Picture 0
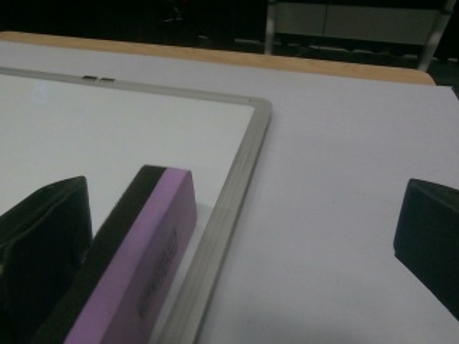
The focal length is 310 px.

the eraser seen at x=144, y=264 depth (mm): 136
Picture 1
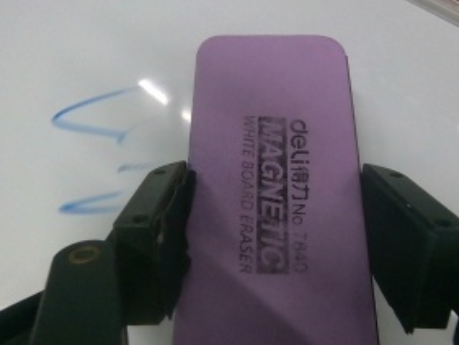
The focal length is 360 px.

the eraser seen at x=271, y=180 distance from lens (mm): 91
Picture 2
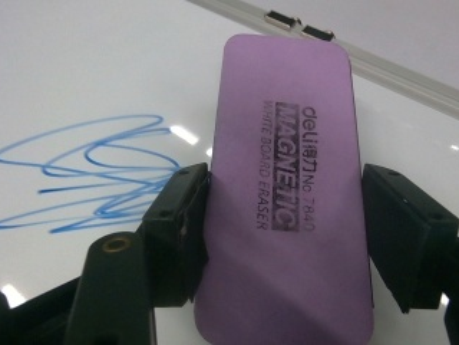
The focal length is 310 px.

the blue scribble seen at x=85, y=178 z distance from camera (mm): 153
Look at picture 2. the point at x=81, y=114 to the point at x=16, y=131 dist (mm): 33
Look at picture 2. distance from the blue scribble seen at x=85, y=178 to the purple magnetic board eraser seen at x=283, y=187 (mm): 104
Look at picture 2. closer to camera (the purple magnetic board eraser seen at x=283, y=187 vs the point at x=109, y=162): purple magnetic board eraser seen at x=283, y=187
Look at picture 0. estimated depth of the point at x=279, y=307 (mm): 178
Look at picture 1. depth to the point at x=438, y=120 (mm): 142
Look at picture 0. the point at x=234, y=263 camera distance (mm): 198
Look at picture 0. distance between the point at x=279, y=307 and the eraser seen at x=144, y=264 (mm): 86
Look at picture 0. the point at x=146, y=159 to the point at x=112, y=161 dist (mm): 30
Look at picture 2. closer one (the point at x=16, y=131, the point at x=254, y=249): point at x=254, y=249
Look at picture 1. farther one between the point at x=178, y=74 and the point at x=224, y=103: point at x=178, y=74
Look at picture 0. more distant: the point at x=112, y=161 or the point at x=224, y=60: point at x=224, y=60
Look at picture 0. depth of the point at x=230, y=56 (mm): 502
